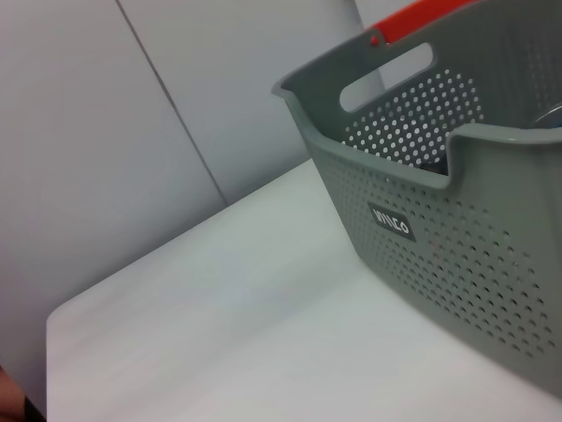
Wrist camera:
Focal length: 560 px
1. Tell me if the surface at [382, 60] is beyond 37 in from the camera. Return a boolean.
False
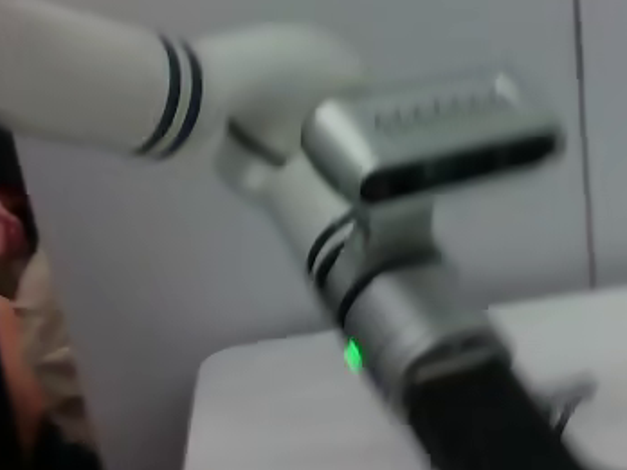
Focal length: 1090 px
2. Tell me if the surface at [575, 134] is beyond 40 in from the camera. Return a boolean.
False
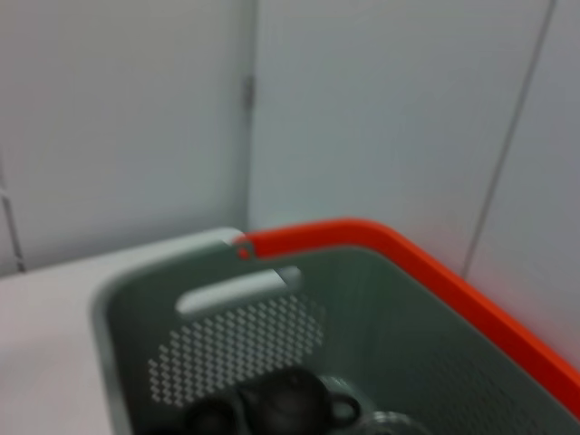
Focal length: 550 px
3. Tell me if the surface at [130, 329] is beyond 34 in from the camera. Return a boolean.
False
